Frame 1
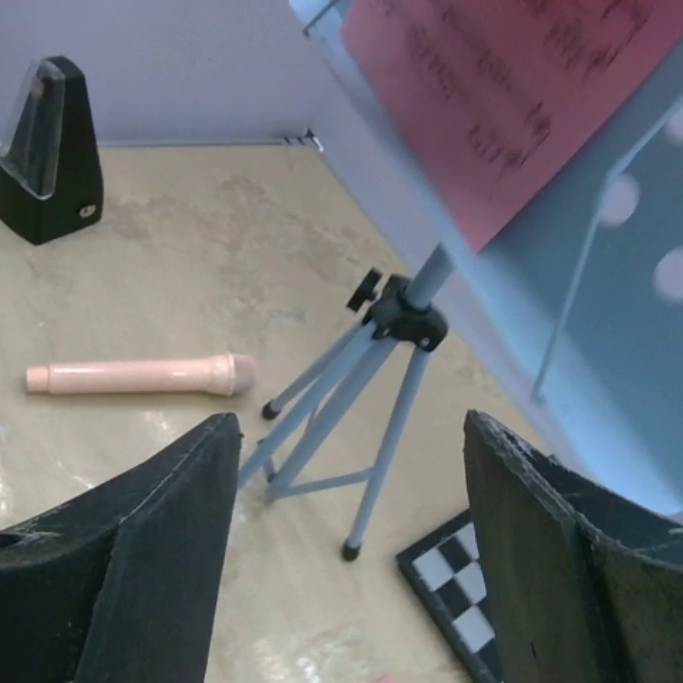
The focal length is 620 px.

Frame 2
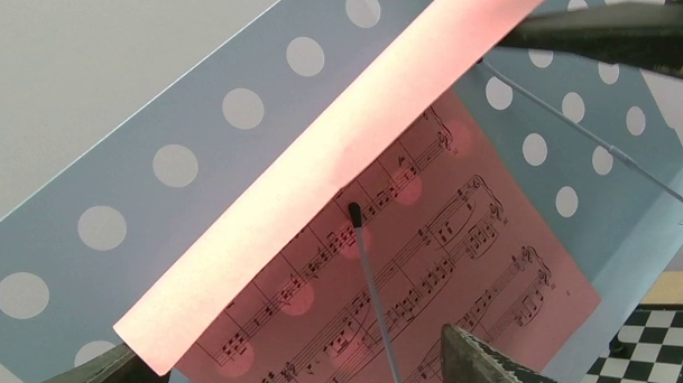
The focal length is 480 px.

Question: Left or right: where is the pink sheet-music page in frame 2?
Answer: right

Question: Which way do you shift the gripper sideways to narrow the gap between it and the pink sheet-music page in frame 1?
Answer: right

